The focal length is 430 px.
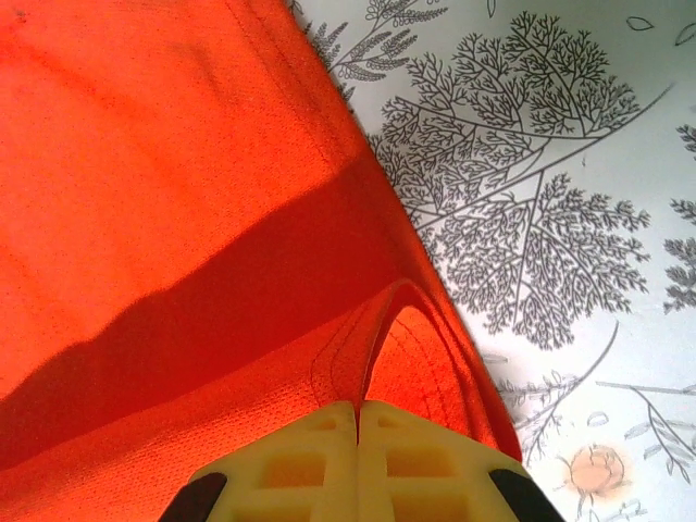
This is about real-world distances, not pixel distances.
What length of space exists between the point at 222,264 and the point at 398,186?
83 mm

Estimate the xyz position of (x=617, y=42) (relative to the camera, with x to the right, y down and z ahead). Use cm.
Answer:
(7.7, -6.3, 12.1)

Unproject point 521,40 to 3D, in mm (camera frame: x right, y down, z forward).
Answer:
(53, -68, 130)

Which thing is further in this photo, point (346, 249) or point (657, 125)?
point (346, 249)

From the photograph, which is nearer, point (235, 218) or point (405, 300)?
point (405, 300)

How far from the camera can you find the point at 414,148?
148 mm

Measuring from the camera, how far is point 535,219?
139 millimetres

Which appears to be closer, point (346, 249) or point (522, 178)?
point (522, 178)

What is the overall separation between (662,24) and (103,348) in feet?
0.855

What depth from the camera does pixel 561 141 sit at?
131 mm

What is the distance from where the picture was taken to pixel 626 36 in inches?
4.73

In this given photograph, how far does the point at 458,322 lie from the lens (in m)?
0.153

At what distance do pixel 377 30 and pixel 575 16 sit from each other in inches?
2.41

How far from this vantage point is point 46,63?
7.50 inches

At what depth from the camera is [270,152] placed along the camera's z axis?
0.165 m

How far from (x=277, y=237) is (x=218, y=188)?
34 millimetres

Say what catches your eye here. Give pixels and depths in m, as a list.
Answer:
- desk [609,303]: 0.136 m

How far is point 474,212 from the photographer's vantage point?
146 millimetres
